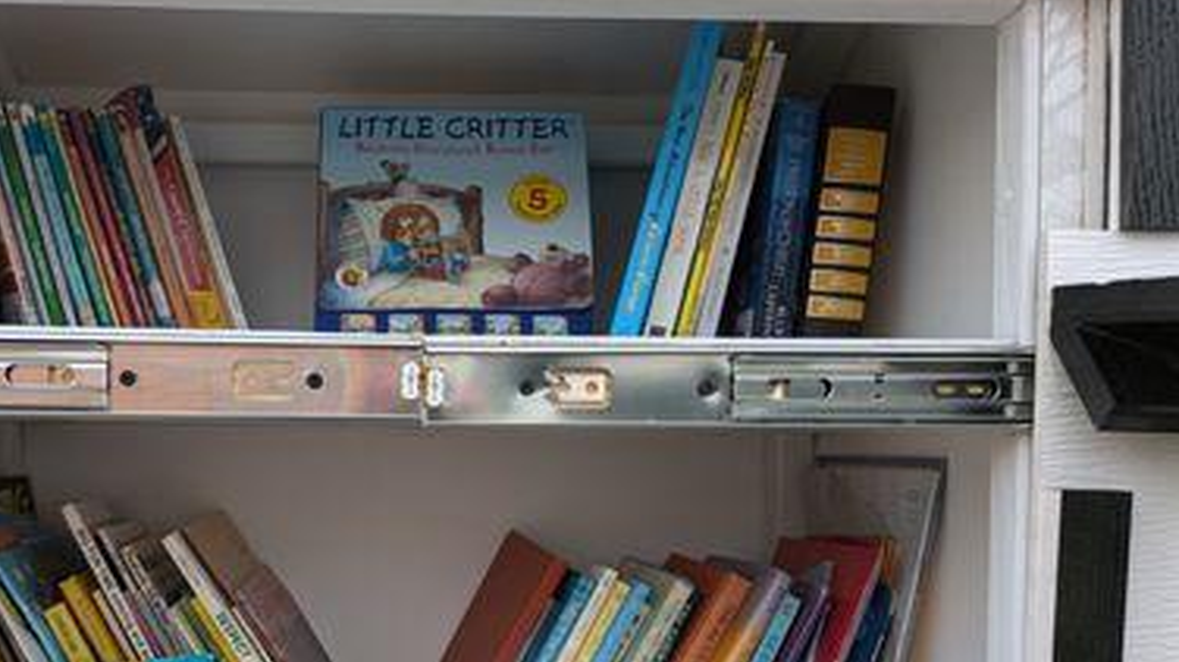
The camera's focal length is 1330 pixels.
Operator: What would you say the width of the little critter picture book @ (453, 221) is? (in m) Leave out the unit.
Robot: 0.213
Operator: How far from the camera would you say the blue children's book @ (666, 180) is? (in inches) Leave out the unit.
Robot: 38.3
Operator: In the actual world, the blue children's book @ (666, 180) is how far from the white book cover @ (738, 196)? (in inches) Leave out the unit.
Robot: 2.1
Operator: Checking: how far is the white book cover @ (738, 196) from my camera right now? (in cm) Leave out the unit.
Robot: 96.7
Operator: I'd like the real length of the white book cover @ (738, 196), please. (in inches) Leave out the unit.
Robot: 8.3
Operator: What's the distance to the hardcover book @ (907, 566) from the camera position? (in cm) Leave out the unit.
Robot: 94.3
